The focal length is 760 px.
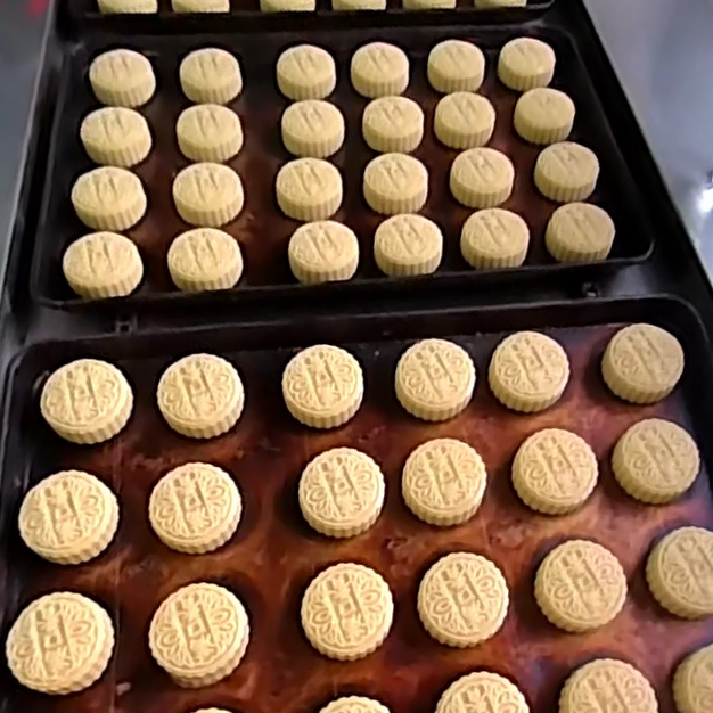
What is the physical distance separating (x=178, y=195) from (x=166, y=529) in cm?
36.5

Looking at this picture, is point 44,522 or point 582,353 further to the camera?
point 582,353

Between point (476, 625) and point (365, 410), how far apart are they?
0.682 feet

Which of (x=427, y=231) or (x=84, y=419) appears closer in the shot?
(x=84, y=419)

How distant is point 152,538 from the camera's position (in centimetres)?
60.7

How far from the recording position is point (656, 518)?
1.970ft

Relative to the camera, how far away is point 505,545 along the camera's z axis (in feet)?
1.96

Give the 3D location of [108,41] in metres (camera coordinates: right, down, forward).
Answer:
(-0.285, -0.363, 0.955)

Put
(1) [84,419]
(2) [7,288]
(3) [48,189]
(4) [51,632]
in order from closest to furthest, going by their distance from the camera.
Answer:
(4) [51,632] < (1) [84,419] < (2) [7,288] < (3) [48,189]

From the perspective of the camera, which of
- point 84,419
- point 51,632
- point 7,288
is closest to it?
point 51,632

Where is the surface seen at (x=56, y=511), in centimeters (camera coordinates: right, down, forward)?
(-22.4, 11.8, 58.8)

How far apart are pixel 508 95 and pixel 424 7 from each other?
19.1cm

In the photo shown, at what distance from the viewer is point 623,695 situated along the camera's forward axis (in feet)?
1.68

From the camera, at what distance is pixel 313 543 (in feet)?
1.97

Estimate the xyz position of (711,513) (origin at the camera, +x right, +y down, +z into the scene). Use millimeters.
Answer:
(296, 130, 603)

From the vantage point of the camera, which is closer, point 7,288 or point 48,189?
point 7,288

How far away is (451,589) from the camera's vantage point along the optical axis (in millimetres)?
550

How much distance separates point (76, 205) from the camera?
79.6cm

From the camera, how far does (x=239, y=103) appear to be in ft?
3.04

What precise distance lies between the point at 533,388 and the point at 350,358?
0.518 ft

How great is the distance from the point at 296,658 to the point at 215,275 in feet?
1.19

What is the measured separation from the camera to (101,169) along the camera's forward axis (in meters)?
0.81

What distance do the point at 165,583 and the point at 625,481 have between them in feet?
1.24
